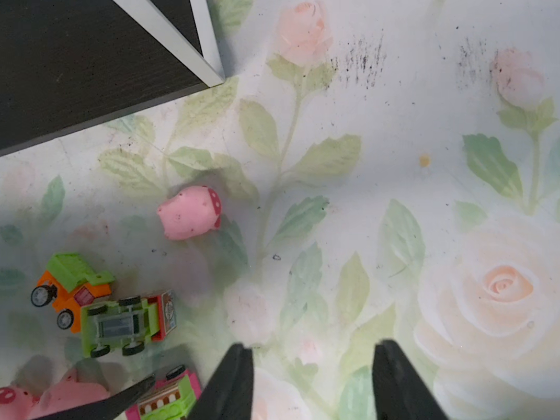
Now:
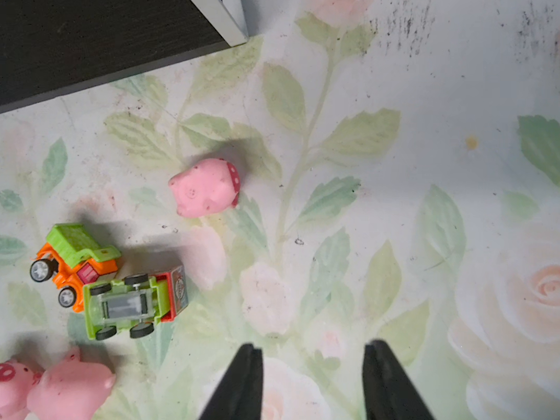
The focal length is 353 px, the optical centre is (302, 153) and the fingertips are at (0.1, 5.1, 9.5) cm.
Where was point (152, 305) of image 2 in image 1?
[144, 325]
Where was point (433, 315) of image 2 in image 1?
[399, 317]
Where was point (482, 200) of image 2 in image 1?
[437, 211]
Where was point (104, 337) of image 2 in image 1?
[98, 355]
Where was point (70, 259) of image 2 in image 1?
[68, 284]
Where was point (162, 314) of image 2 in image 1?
[153, 333]
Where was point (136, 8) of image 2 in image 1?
[125, 57]
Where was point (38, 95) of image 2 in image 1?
[38, 138]
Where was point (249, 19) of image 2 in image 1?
[225, 62]
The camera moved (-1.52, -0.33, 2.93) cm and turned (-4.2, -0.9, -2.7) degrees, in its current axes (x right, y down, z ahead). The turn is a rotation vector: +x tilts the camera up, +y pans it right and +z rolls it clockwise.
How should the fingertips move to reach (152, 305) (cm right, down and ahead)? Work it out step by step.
In image 1: (144, 325)
Lens distortion: small, but non-square pixels can throw off triangulation
Estimated depth ≈ 20.7 cm
Right of the camera ≈ -8.8 cm
Down from the camera ≈ 8.3 cm
From the fingertips = (right, down, depth) - fingertips = (-8.8, 8.3, 20.7) - (0.1, 5.1, 9.5) = (-8.9, 3.2, 11.2) cm
Between the fingers? no
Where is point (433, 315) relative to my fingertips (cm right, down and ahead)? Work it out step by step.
In image 1: (399, 317)
Lens distortion: small
With the camera's turn undone = (399, 317) rotated by (4.2, 0.9, 2.7) degrees = (395, 291)
Parallax in x = 395 - 433 = -38 px
Pixels from centre = 395 - 302 = 93 px
Depth = (focal length × move right - pixels from centre × move ahead) / parallax = (353 × (-1.52) - 93 × 2.93) / (-38) = (-536.56 - 272.49) / (-38) = -809.05 / (-38) = 21.3 cm
Right of the camera ≈ 7.9 cm
Down from the camera ≈ 9.1 cm
From the fingertips = (right, down, depth) - fingertips = (7.9, 9.1, 21.3) - (0.1, 5.1, 9.5) = (7.8, 4.0, 11.8) cm
Between the fingers? no
